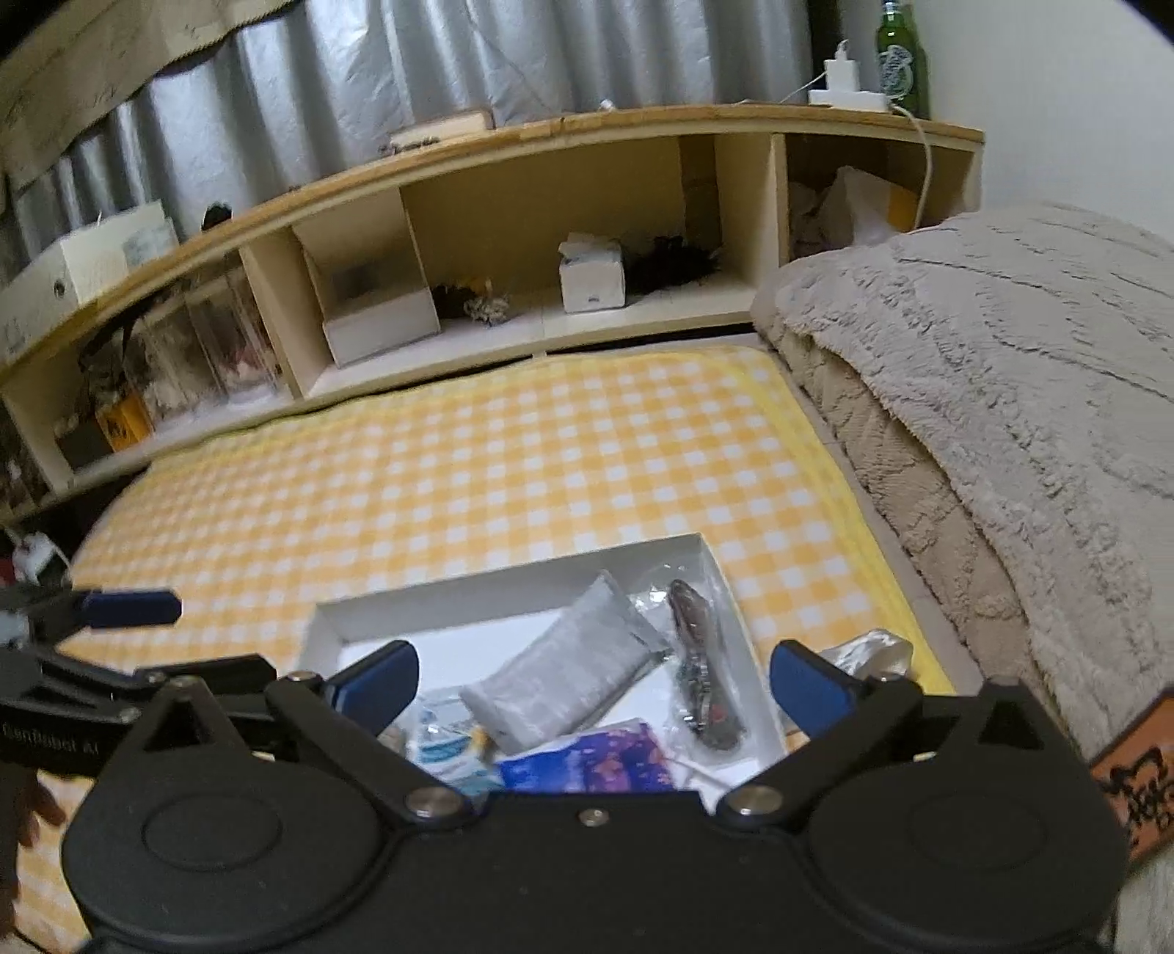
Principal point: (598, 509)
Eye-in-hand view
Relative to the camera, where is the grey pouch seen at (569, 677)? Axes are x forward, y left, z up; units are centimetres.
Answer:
(34.7, 2.0, -11.2)
